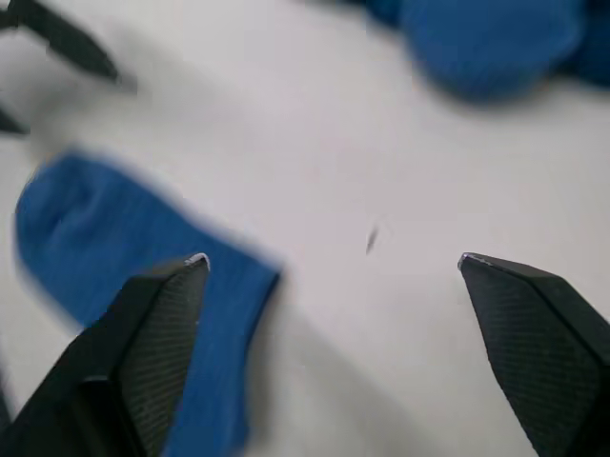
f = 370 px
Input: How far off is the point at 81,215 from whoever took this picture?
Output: approximately 19 centimetres
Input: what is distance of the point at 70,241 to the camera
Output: approximately 19 centimetres
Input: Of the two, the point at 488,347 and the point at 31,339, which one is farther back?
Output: the point at 31,339
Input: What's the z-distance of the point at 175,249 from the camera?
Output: approximately 18 centimetres
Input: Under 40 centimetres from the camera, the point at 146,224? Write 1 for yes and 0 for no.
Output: 1
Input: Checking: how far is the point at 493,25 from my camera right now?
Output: approximately 18 centimetres
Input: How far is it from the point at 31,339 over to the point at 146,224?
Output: approximately 7 centimetres
